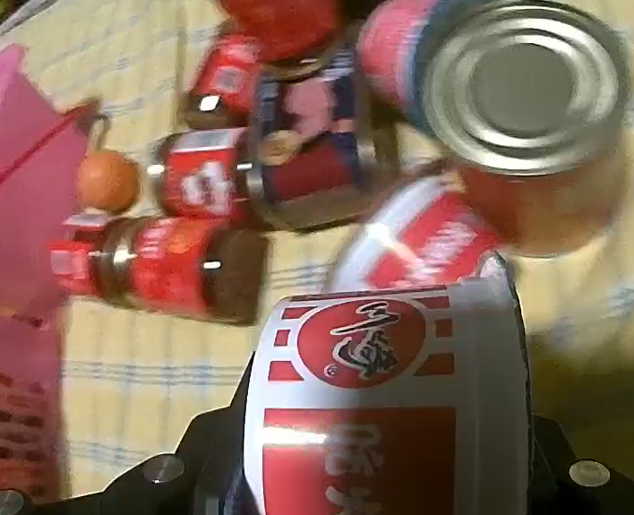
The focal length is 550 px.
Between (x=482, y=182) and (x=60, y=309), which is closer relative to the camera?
(x=482, y=182)

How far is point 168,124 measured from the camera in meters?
0.335

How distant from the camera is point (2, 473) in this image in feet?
0.856

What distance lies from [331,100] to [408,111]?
1.38 inches

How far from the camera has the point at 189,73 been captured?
351mm

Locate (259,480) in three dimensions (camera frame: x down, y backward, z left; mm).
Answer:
(35, -82, 10)

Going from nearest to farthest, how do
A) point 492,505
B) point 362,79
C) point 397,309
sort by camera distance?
point 492,505, point 397,309, point 362,79

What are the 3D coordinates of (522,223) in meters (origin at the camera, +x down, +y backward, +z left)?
(-0.012, -0.194, -0.075)

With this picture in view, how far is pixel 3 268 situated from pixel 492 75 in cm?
27.9

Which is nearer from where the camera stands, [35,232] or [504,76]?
[504,76]

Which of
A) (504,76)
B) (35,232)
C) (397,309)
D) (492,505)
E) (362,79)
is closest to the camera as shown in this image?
(492,505)

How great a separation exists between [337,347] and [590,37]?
146 millimetres

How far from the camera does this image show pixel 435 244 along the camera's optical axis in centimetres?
18.5

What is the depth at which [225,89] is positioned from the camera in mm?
276

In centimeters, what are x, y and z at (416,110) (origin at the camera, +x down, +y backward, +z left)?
(-6.1, -22.3, -4.1)

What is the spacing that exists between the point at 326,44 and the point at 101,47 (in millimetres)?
268

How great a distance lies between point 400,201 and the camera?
0.189 meters

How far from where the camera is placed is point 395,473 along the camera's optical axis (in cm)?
7.6

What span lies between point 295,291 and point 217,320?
0.040m

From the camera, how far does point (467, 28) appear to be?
7.17 inches

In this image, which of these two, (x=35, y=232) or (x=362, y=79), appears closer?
(x=362, y=79)

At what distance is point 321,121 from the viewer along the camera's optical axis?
0.237 metres

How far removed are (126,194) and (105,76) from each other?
0.447 ft
